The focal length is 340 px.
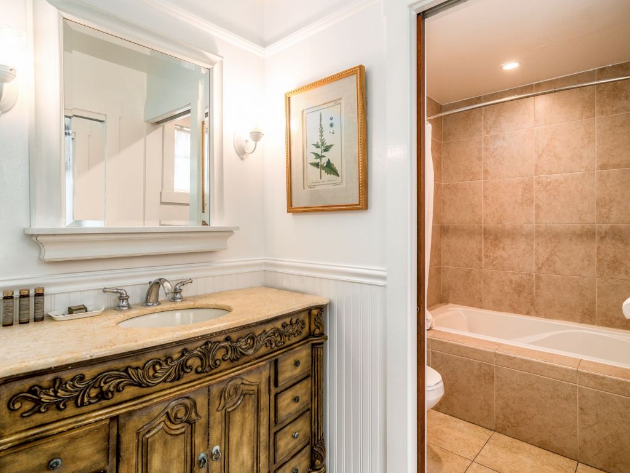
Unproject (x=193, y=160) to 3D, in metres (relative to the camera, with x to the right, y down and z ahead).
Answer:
(-0.59, -0.37, 1.68)

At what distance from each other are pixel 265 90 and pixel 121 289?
4.31 feet

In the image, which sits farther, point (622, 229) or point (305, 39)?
point (622, 229)

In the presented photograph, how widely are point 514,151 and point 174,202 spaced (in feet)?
8.83

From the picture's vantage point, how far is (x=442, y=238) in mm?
3292

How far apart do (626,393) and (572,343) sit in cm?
86

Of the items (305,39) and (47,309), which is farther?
(305,39)

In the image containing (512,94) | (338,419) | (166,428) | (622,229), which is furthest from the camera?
(512,94)

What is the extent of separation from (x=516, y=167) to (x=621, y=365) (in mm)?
1584

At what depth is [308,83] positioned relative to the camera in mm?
1752

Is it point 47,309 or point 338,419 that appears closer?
point 47,309

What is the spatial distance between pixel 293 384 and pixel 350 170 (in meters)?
0.98

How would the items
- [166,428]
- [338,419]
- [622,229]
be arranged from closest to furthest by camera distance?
[166,428], [338,419], [622,229]

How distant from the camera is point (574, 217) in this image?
2592 mm

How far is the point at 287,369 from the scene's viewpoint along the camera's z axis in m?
1.47

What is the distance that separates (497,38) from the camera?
204 centimetres

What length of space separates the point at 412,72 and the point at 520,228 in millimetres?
2057

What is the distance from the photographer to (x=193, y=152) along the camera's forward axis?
1.68 m

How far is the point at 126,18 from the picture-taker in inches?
56.5

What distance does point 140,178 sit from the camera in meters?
1.52

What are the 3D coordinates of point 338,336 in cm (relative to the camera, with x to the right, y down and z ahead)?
(11, 48, 166)

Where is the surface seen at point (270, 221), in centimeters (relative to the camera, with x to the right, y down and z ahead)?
(-26, -9, 200)

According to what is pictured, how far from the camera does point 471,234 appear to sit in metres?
3.12
